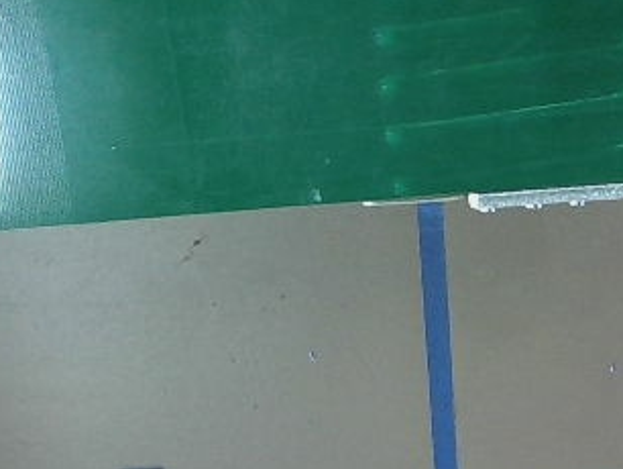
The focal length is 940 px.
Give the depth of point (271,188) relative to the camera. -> About 29.0 cm.
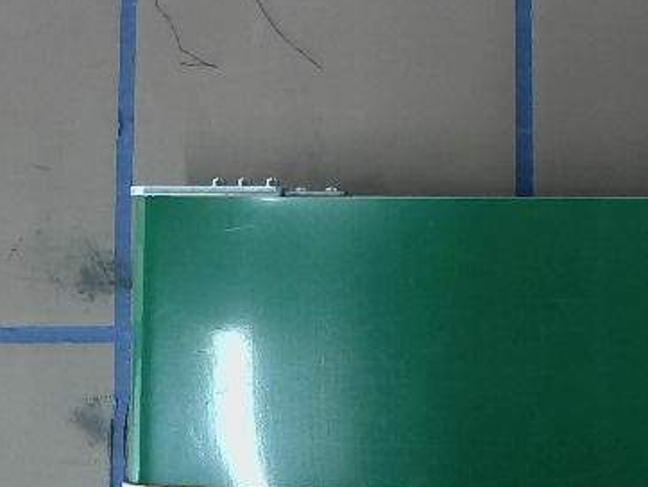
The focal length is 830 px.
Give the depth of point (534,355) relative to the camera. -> About 41.4 cm.
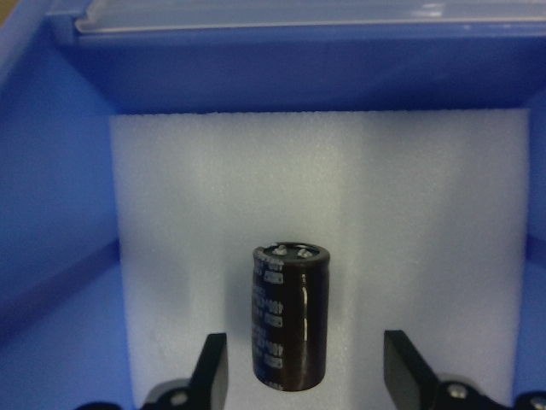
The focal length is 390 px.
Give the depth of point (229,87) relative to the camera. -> About 16.2 cm.
